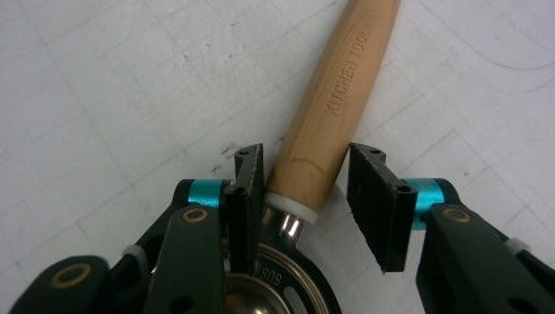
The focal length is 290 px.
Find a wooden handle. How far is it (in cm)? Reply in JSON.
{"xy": [303, 175], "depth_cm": 9.5}
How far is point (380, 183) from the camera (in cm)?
7.4
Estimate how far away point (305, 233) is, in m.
0.106
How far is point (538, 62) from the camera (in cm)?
12.5
